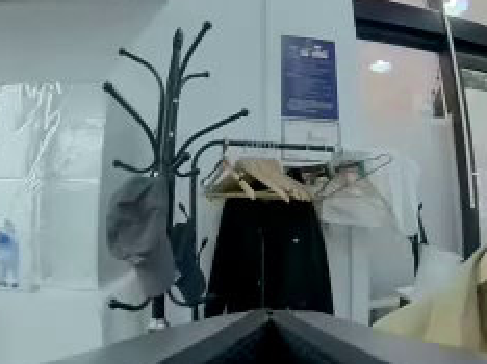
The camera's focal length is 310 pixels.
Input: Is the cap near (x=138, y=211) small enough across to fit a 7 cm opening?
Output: Nope
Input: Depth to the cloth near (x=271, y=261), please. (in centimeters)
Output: I'd say 116.9 cm.
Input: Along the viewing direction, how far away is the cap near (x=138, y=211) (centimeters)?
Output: It's 67.0 cm away.
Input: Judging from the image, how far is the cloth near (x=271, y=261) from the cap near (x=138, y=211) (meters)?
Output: That's roughly 0.652 m.
